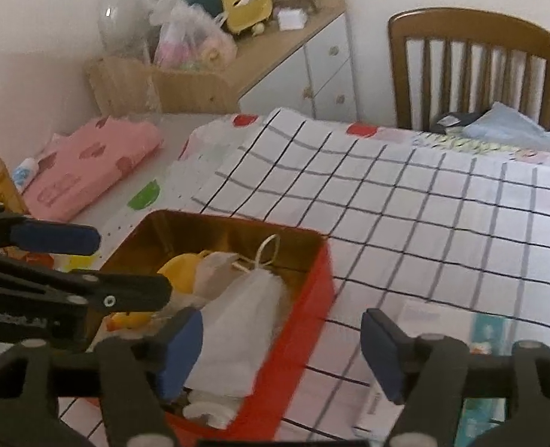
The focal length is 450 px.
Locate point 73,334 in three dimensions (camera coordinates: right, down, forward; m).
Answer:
(-0.071, 0.039, 0.143)

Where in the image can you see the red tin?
(303,285)

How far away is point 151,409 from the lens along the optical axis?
0.218ft

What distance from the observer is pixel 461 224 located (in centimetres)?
42.4

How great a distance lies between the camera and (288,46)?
2.881 ft

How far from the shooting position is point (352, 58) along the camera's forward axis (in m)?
1.21

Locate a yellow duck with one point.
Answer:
(180, 273)

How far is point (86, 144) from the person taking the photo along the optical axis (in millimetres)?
700

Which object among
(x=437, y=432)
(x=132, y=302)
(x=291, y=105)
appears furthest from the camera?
(x=291, y=105)

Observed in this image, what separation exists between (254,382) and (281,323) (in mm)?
61

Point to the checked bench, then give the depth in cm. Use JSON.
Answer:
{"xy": [503, 225], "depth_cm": 40.9}

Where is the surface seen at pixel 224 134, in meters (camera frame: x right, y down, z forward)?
(-0.076, -0.132, 0.654)

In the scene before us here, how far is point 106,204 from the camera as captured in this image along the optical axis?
0.57m

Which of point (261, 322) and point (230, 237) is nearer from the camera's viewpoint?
point (261, 322)

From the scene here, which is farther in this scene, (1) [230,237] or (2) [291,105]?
(2) [291,105]

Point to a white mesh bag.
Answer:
(243, 321)

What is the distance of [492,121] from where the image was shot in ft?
2.94

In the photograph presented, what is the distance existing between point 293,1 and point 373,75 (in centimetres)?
32.3

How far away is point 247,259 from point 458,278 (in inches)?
7.70

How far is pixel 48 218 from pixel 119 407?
55.4 cm

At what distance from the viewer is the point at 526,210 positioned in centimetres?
41.8
